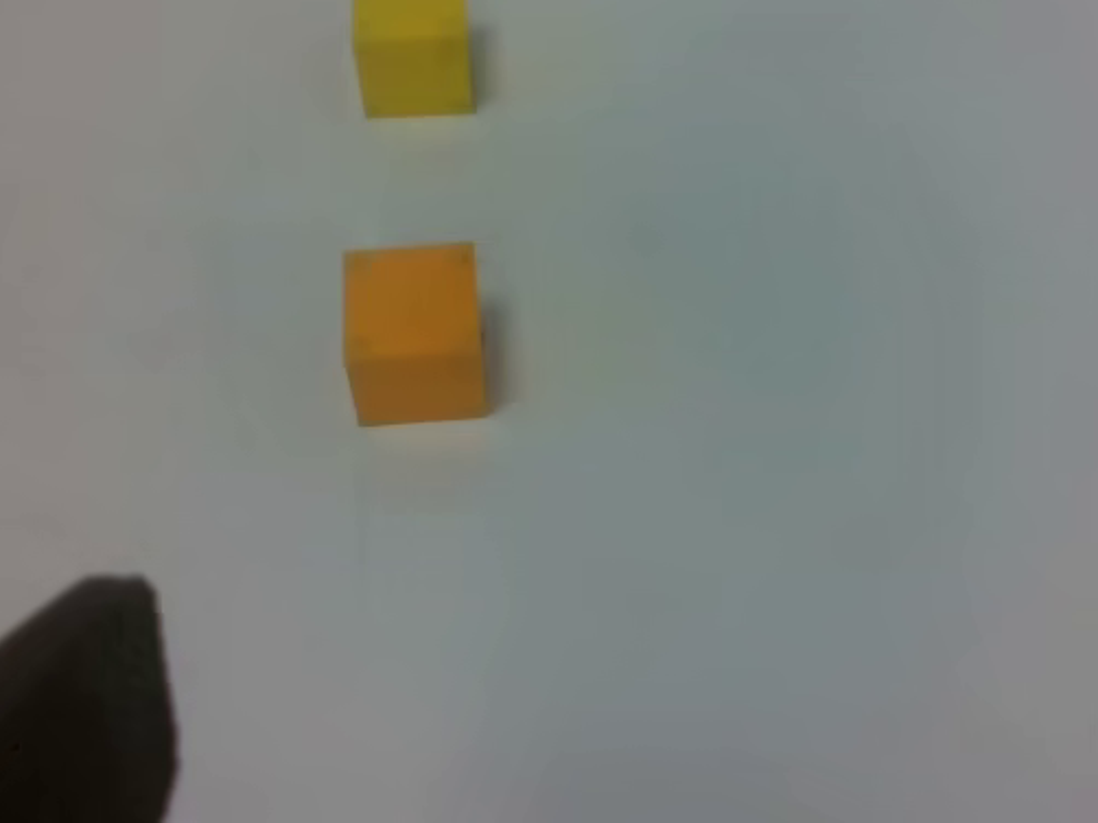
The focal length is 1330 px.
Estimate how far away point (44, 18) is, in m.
0.526
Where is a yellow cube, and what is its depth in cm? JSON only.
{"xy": [412, 38], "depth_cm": 46.1}
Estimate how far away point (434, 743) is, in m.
0.353
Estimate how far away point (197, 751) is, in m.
0.349
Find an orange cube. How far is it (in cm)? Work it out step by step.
Position in the image: (412, 335)
Endpoints: (407, 248), (420, 421)
Size in pixels = √((420 - 407)² + (421 - 248)²) = 173 px
True size ≈ 5.3 cm
Distance from the camera = focal length · true size / size in pixels = 1330 · 5.3 / 173 = 40.7 cm
